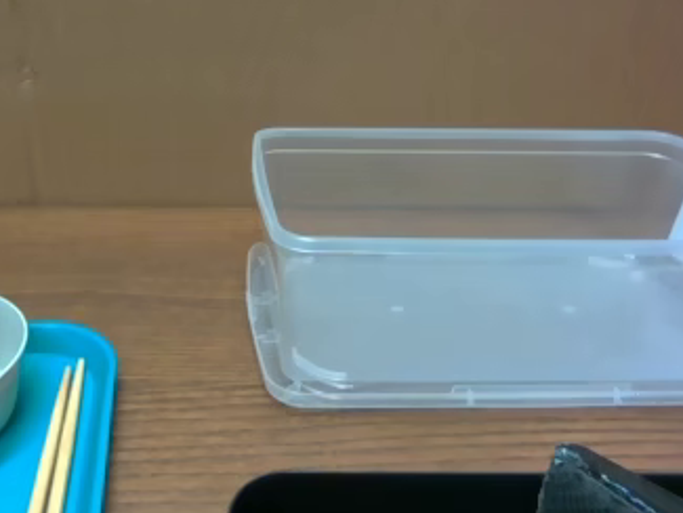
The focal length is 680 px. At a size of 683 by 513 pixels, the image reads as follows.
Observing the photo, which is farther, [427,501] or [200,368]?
[200,368]

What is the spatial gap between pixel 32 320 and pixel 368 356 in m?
0.227

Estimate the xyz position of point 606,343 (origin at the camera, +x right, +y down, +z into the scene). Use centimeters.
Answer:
(14.5, 4.8, 41.8)

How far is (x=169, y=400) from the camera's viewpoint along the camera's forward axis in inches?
15.10

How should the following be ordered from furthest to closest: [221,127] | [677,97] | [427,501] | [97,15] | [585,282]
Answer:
[677,97] > [221,127] > [97,15] > [585,282] > [427,501]

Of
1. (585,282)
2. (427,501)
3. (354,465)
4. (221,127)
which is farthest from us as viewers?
(221,127)

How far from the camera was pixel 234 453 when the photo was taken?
353mm

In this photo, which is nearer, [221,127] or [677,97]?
[221,127]

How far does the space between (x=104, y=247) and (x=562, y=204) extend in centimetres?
36.3

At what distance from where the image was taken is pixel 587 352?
419 millimetres

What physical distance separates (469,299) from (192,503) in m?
0.177

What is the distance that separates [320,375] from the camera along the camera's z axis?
1.314 ft

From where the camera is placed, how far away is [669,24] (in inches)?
24.66

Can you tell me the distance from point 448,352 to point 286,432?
10.2cm

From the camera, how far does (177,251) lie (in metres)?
0.544

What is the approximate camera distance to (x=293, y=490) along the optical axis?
0.929 feet

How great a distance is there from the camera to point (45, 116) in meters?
0.562

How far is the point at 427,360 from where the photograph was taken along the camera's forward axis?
1.325 feet

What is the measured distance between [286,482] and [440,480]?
62 millimetres

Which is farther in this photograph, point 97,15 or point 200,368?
point 97,15

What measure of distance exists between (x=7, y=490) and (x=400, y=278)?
222 millimetres

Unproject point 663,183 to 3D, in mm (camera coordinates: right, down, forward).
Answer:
(230, -54, 547)

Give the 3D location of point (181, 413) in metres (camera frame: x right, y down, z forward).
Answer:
(-0.090, 0.088, 0.376)
